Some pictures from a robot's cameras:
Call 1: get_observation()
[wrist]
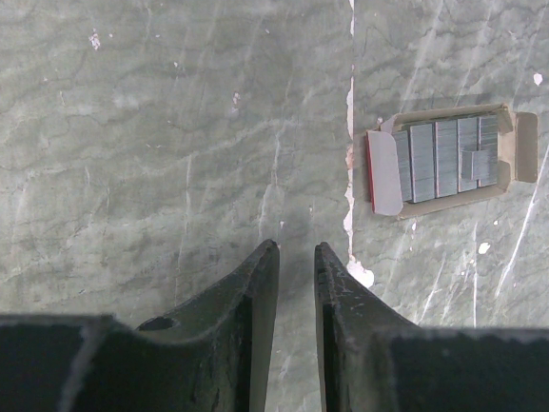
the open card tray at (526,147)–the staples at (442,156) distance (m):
0.048
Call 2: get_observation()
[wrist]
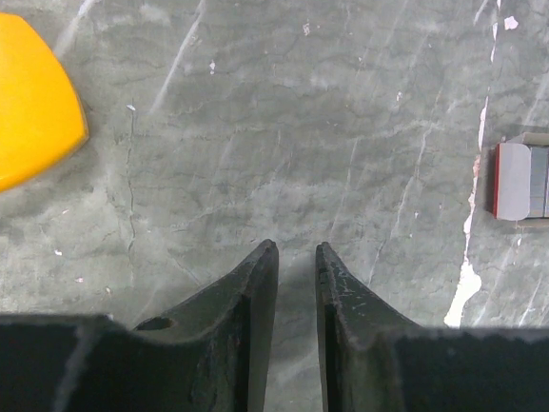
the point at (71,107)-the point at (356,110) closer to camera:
point at (71,107)
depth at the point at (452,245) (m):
0.183
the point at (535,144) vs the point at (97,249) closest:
point at (97,249)
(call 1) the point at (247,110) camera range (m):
0.151
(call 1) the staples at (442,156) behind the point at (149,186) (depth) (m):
0.037
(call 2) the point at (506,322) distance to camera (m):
0.200
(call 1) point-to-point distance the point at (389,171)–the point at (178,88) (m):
0.083
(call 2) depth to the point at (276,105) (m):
0.149
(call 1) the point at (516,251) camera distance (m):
0.220
